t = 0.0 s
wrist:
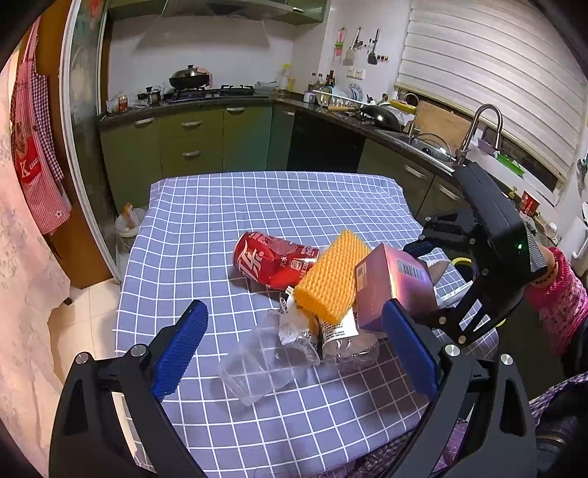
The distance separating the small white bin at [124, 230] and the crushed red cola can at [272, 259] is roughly 130.5 cm.
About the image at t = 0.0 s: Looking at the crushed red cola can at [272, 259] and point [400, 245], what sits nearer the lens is the crushed red cola can at [272, 259].
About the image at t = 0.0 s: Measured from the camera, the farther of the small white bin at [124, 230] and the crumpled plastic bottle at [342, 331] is the small white bin.
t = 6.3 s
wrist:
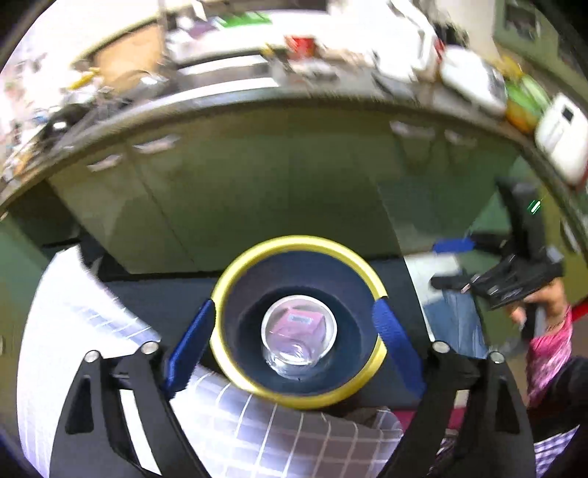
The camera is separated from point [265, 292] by 37.1 cm.
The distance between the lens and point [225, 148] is 47.4 cm.
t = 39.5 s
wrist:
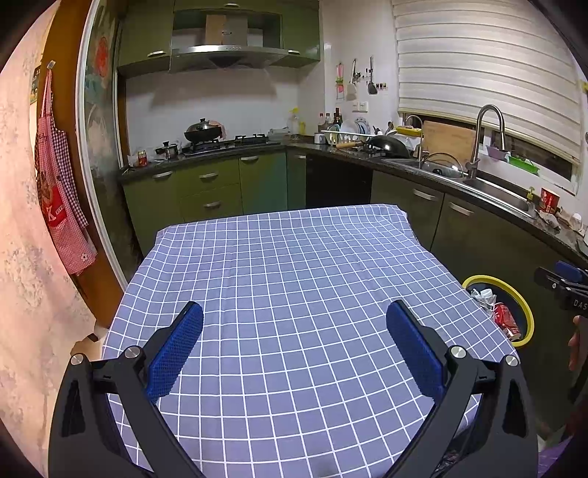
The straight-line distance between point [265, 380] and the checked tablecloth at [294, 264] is 23.4 cm.
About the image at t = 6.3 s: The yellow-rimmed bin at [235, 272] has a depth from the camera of 30.1 cm.
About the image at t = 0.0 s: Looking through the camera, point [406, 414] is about 18.8 cm away.
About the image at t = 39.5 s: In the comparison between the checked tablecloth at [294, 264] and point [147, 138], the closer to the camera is the checked tablecloth at [294, 264].
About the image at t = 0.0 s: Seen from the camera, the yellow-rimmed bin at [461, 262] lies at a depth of 51.0 cm.
